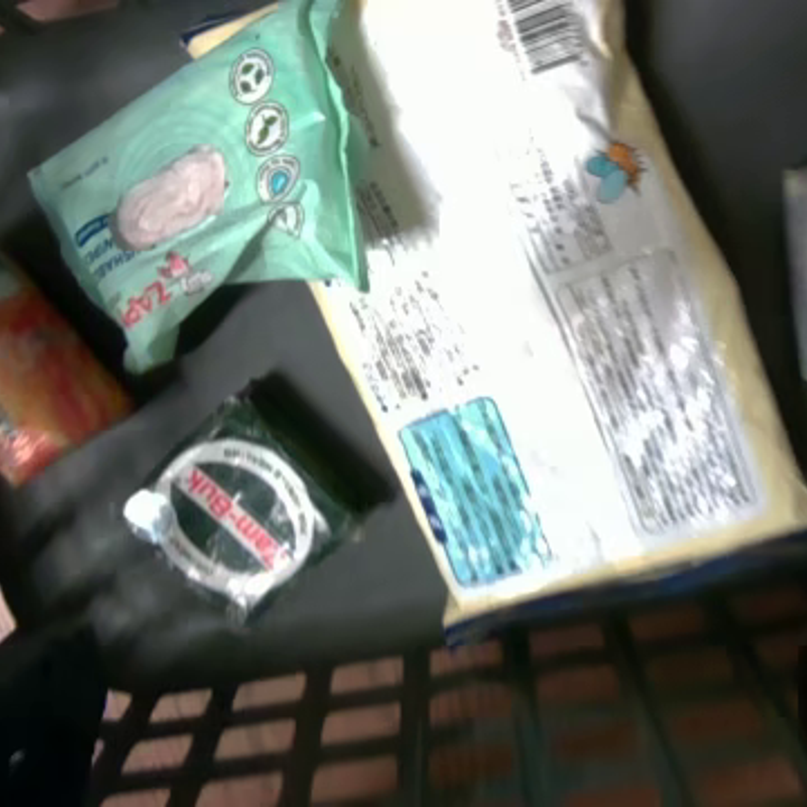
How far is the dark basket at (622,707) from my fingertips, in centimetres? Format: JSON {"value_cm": 14.7}
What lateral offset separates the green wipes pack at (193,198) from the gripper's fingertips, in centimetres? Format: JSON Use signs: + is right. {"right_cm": -6.9}
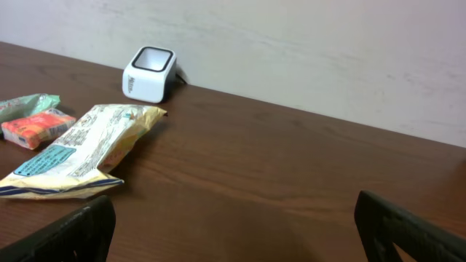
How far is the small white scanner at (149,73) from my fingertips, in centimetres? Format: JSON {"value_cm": 44.6}
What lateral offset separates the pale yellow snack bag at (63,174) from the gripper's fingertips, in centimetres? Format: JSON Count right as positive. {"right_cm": -17.7}
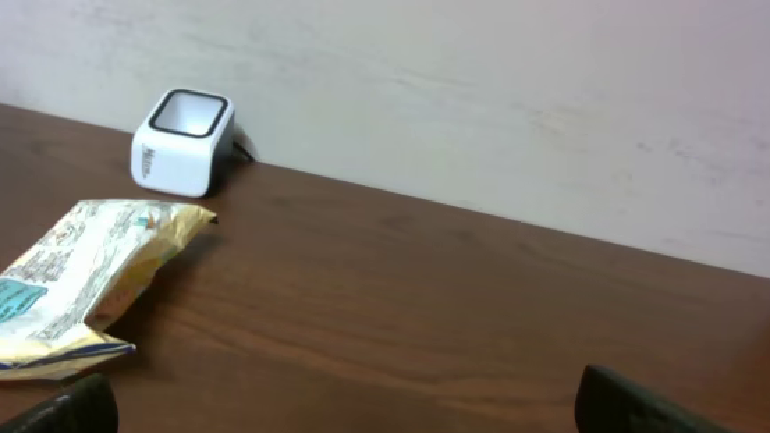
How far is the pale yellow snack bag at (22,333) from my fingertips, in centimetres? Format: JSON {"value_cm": 23.2}
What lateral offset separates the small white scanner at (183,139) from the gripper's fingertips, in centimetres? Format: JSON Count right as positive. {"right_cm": -16.9}
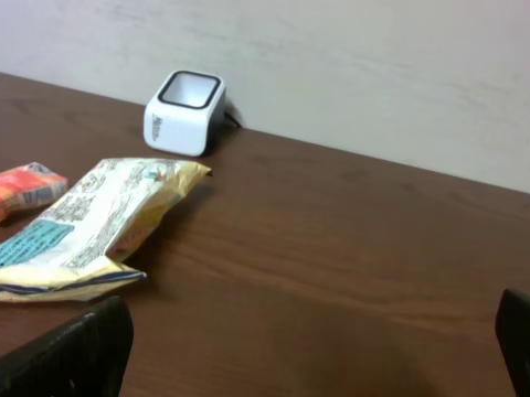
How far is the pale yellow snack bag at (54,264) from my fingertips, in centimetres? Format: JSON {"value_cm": 23.3}
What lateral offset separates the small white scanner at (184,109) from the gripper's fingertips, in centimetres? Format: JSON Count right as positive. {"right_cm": -16.9}
